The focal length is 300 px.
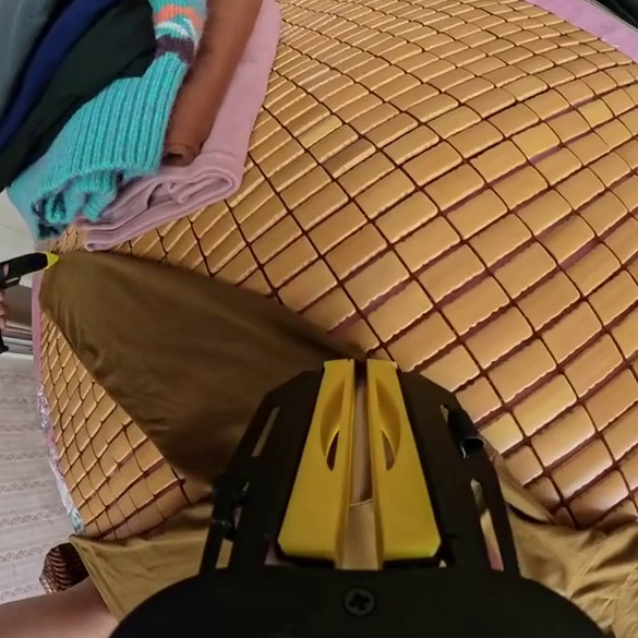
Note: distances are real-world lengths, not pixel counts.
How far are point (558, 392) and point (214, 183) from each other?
40.3 cm

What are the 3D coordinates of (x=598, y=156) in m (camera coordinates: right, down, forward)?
(0.275, -0.181, 0.205)

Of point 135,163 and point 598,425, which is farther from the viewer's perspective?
point 135,163

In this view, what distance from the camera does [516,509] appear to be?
0.169m

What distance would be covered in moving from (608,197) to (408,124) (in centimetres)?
21.4

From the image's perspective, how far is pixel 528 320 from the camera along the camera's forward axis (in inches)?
8.19

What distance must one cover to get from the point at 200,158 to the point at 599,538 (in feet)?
1.729

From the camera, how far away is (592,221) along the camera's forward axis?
0.199 meters

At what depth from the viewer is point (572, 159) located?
0.707 ft

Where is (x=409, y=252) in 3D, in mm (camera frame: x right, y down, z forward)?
(77, -59, 255)

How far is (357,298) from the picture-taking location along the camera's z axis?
0.866ft

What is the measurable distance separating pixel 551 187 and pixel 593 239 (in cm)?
6.4

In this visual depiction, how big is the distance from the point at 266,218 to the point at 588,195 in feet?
1.062

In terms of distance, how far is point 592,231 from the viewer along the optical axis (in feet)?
0.648

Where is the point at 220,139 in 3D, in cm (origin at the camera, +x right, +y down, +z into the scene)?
(-11.6, -20.6, 31.4)

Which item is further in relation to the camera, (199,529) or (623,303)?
(199,529)

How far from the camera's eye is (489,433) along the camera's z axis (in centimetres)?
20.2

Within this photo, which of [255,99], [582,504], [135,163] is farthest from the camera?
[255,99]

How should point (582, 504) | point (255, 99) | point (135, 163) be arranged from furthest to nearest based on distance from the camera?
point (255, 99) > point (135, 163) > point (582, 504)

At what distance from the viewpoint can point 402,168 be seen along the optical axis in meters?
0.273

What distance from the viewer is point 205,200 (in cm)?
34.8

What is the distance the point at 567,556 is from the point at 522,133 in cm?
39.3
